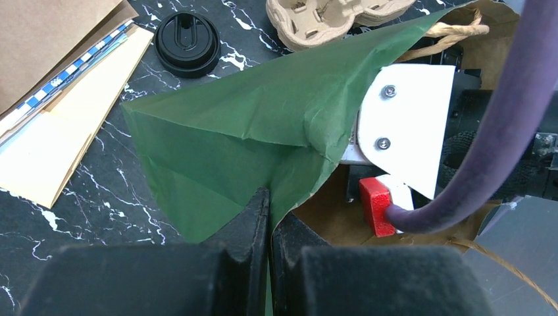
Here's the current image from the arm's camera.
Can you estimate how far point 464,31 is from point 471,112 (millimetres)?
Somewhere around 43 mm.
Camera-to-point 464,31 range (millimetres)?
It's roughly 141 mm from the lens.
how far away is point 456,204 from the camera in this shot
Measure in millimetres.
Maybe 63 mm.
